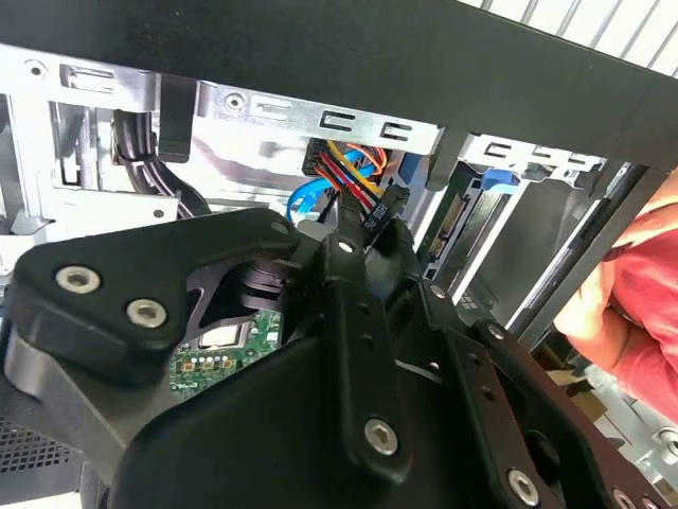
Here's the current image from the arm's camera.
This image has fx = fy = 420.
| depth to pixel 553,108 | 15.4cm |
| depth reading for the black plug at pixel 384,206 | 16.0cm |
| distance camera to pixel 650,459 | 214.1cm |
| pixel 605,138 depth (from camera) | 17.2cm |
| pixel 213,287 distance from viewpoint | 9.8cm |
